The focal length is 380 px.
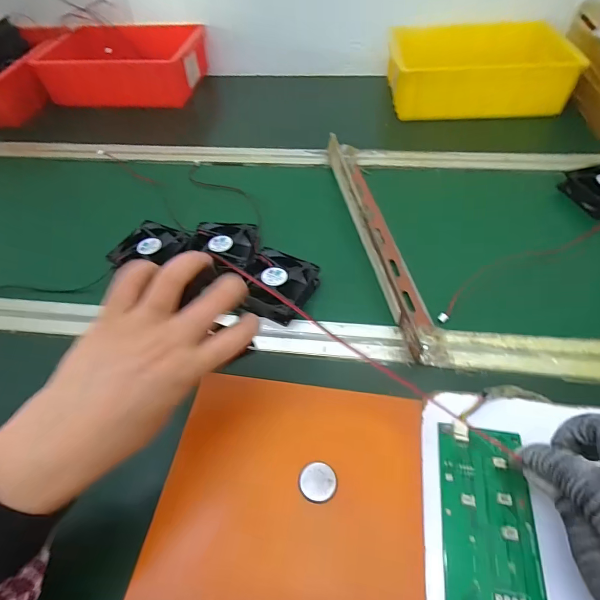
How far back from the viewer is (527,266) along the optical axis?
493 mm

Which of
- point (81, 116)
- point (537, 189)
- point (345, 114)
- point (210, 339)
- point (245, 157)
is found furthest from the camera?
point (81, 116)

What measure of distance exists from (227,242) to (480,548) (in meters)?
0.39

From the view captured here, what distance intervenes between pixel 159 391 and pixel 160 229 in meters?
0.32

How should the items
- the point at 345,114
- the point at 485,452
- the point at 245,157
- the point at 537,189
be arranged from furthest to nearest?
the point at 345,114
the point at 245,157
the point at 537,189
the point at 485,452

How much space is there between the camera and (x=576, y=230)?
0.49 metres

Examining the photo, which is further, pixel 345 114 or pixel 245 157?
pixel 345 114

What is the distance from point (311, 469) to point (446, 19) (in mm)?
918

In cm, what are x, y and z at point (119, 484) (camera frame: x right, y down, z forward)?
(-21.2, 21.7, 44.6)

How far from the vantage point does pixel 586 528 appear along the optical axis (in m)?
0.23

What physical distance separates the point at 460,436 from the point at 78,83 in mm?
846

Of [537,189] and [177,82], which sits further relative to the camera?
[177,82]

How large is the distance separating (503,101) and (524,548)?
658 millimetres

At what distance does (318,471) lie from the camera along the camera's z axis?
11.78 inches

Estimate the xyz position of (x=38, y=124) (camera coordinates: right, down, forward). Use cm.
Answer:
(-50.7, -33.9, 73.4)

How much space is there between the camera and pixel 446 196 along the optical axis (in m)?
0.56

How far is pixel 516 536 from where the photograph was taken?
0.876 ft

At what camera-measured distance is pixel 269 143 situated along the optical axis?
0.72m

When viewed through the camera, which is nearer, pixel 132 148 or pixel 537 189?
pixel 537 189

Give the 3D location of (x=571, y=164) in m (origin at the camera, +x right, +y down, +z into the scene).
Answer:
(0.391, -0.196, 0.546)

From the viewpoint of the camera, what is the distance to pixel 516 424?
32.1 centimetres

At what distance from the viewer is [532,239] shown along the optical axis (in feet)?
1.65

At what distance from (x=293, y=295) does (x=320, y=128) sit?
417 millimetres
